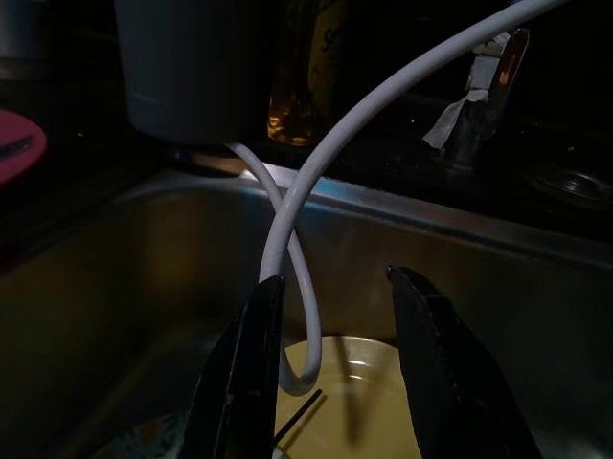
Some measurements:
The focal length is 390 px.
Which object has the greater depth, point (435, 152) or point (238, 36)?
Answer: point (435, 152)
More than 10 centimeters between the camera and point (506, 220)? True or false?
Answer: true
I'd like the distance from the camera to point (205, 112).
Answer: roughly 31 centimeters
Give the depth of point (183, 176) relative to the camera.
Answer: roughly 33 centimeters
Could you estimate how far point (532, 227) is from the camera?
Answer: roughly 30 centimeters
Compute the depth of point (537, 171) in camera coordinates.
Answer: roughly 34 centimeters
Based on this photo, what's the distance between point (506, 220) and point (532, 227)?
Answer: roughly 2 centimeters
